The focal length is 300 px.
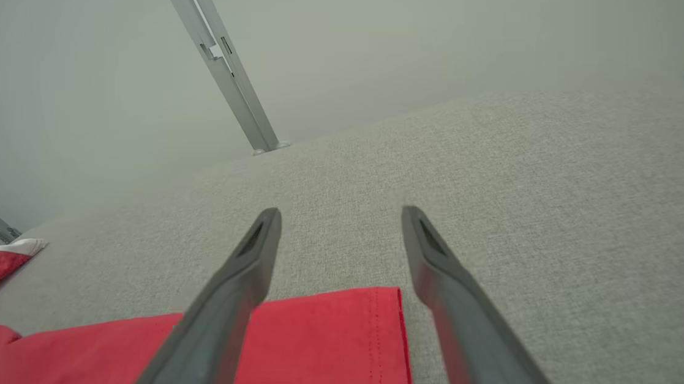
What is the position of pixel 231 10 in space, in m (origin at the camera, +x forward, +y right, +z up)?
(0.587, -0.222, 0.364)

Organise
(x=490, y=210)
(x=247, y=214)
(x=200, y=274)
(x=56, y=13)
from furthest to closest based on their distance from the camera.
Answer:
(x=56, y=13) > (x=247, y=214) > (x=200, y=274) > (x=490, y=210)

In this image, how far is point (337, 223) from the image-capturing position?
264 mm

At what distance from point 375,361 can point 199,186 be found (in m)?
0.345

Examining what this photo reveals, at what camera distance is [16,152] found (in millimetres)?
789

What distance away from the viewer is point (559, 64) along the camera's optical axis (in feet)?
2.108

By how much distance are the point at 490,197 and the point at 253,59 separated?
587 millimetres

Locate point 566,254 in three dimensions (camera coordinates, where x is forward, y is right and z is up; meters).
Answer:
(0.189, 0.138, -0.039)

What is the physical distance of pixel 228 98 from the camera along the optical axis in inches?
27.53

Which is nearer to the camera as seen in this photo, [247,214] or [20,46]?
[247,214]

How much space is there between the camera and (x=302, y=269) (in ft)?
0.774

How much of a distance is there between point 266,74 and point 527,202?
59.8cm

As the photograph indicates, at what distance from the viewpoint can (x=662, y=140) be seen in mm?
241

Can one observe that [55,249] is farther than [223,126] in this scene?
No

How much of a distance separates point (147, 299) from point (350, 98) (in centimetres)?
57.1

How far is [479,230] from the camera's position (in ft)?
0.720

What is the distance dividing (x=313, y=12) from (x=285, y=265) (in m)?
0.541

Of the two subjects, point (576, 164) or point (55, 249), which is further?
point (55, 249)

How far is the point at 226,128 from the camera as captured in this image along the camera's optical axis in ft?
2.446

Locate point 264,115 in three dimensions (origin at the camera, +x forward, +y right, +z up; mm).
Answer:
(727, -189, 186)

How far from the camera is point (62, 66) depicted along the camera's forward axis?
64.8 centimetres

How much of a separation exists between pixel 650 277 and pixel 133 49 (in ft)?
2.822

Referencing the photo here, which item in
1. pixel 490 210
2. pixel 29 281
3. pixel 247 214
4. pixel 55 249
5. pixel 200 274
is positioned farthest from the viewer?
pixel 55 249
